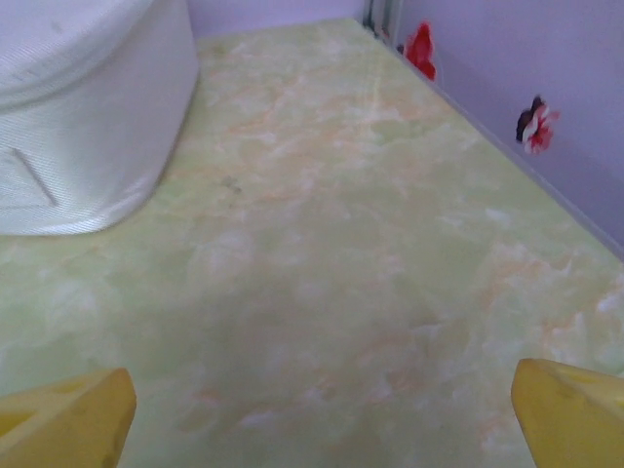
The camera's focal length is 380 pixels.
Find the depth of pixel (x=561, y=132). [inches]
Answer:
Around 11.7 in.
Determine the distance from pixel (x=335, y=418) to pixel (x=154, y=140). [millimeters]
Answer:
Roughly 183 mm.
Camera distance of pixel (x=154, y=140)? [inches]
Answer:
Its depth is about 8.9 in.
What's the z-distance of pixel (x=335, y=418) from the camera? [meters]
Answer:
I'd say 0.153 m.
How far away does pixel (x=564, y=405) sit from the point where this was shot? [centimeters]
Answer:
Pixel (x=564, y=405) sits about 7.4 cm away.
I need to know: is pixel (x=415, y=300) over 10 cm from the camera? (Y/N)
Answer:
Y
